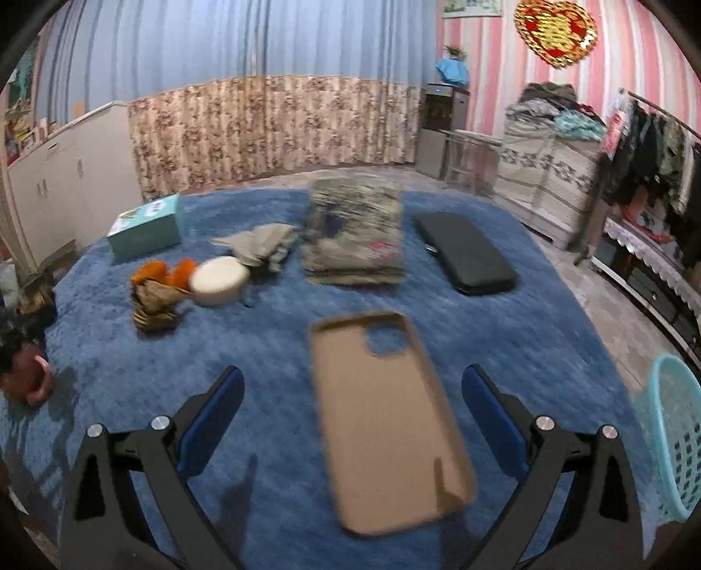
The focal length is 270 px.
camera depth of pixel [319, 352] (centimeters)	19
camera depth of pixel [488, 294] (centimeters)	25
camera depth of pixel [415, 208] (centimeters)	38
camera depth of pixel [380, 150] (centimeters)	261
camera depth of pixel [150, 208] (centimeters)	29
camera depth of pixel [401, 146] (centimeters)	266
